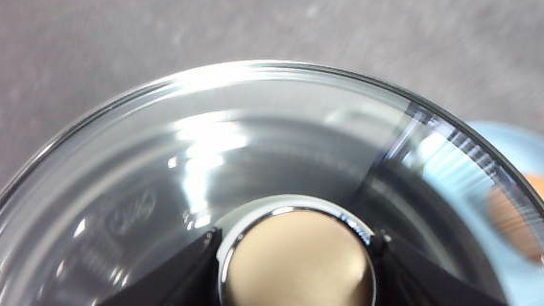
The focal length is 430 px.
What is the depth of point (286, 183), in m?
0.198
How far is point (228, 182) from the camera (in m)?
0.194
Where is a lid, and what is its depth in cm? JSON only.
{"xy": [207, 141], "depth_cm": 19.2}
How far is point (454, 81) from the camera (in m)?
0.471
